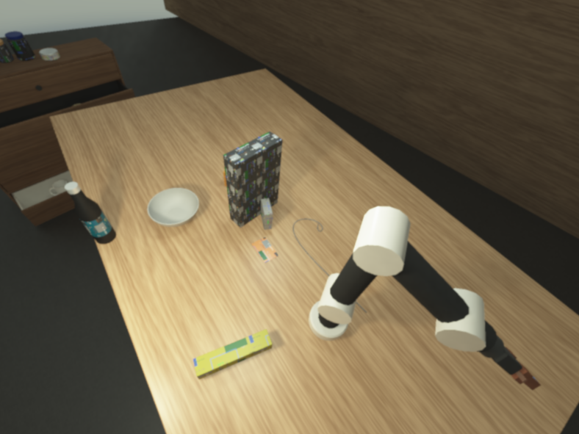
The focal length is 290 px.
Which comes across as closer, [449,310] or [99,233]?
[449,310]

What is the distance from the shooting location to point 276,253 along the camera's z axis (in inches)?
37.97

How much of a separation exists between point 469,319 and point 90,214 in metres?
0.962

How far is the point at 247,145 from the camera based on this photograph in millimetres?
856

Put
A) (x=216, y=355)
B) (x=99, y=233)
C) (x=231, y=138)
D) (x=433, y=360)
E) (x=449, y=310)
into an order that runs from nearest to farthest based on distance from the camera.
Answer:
(x=449, y=310), (x=216, y=355), (x=433, y=360), (x=99, y=233), (x=231, y=138)

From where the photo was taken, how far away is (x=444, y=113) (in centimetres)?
236.6

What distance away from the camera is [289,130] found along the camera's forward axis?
1410 mm

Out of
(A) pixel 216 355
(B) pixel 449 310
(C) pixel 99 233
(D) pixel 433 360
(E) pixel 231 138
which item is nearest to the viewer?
(B) pixel 449 310

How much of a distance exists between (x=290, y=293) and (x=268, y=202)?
311mm

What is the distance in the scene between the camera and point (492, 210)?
227.1 centimetres

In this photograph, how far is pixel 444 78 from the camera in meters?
2.240

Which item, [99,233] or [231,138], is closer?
[99,233]

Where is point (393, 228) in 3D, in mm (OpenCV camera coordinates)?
(169, 18, 478)

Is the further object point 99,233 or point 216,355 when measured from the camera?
point 99,233

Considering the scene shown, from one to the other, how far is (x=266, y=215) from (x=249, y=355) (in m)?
0.420

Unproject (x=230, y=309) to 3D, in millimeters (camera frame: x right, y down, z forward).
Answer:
(-170, 263, 835)

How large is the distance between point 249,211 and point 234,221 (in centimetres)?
7.4

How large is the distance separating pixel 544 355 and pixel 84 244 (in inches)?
86.53

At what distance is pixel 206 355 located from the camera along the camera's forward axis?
72.1 centimetres

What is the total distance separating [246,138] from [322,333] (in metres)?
0.920

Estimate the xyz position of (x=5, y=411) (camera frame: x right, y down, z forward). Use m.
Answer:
(-1.206, 0.825, 1.246)

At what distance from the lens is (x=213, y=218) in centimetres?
103.5

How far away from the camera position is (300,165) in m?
1.254
